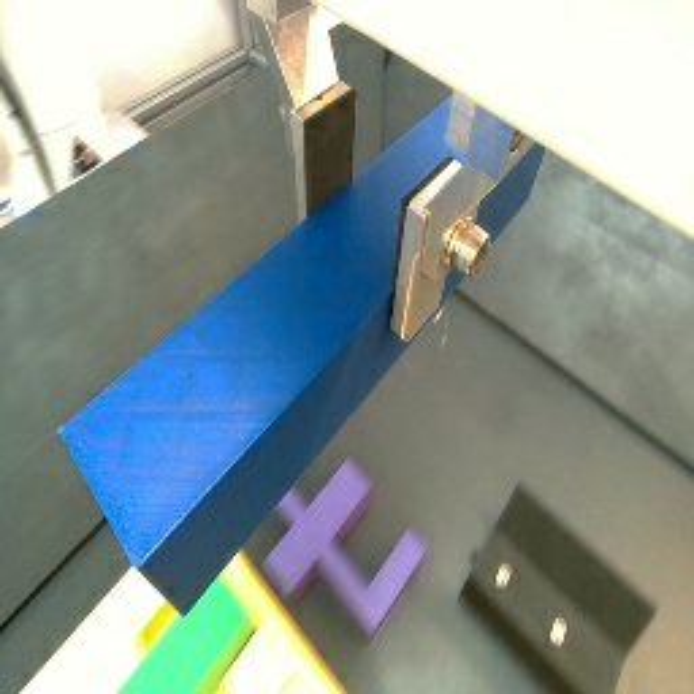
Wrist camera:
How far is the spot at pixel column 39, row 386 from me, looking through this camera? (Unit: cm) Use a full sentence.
The camera is separated from the spot at pixel column 39, row 386 by 36.6 cm.
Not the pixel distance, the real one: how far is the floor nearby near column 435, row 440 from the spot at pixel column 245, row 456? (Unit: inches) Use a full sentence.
Measured point to point, the floor nearby near column 435, row 440 and the spot at pixel column 245, row 456 are 13.8 in apart.
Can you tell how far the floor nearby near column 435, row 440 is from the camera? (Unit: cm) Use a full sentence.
The estimated depth of the floor nearby near column 435, row 440 from the camera is 44.0 cm.
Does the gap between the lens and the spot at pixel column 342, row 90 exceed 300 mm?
no
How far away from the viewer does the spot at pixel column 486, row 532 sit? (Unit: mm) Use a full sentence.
From the viewpoint of this photo, the spot at pixel column 486, row 532 is 394 mm away.
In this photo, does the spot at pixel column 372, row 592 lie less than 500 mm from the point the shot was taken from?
yes
